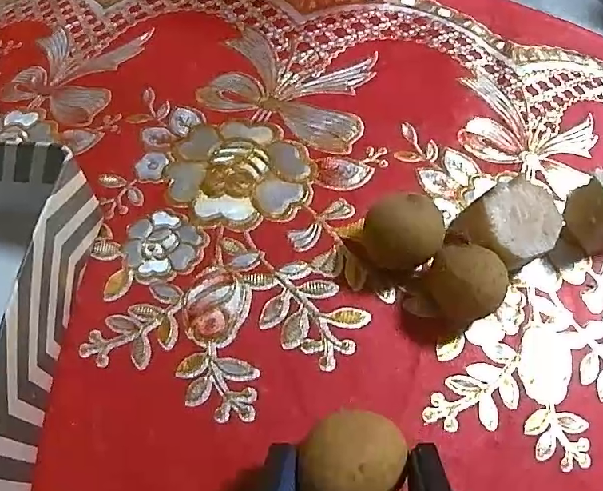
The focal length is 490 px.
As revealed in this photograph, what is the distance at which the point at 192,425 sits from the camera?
0.130 m

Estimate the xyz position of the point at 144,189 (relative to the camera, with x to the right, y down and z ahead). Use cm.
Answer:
(-5.6, -2.1, 16.9)

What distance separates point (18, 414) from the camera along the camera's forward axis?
110mm

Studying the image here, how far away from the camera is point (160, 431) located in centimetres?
12.8

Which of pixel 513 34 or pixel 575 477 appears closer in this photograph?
pixel 575 477

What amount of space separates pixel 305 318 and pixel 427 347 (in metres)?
0.038

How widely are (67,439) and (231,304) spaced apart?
6.5 centimetres

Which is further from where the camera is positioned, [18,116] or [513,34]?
[513,34]

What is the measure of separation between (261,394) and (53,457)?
6.7 cm

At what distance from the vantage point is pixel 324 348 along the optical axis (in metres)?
0.142

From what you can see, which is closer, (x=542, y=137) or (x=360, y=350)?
(x=360, y=350)

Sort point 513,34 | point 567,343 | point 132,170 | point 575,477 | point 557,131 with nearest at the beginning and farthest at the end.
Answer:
point 575,477 → point 567,343 → point 132,170 → point 557,131 → point 513,34

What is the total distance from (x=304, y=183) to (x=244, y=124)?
0.037 metres

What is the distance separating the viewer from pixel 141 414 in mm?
131

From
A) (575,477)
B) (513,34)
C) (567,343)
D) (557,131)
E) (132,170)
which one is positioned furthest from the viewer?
(513,34)

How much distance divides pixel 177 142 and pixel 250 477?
122 millimetres

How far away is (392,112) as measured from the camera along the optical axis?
0.628 feet

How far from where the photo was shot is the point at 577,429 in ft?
0.426

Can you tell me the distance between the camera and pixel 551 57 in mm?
224

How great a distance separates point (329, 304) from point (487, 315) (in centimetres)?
4.8

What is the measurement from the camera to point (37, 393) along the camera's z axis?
121 mm

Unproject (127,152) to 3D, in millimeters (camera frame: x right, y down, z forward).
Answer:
(-66, -37, 178)

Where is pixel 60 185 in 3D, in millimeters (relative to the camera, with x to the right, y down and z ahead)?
(-67, -19, 124)
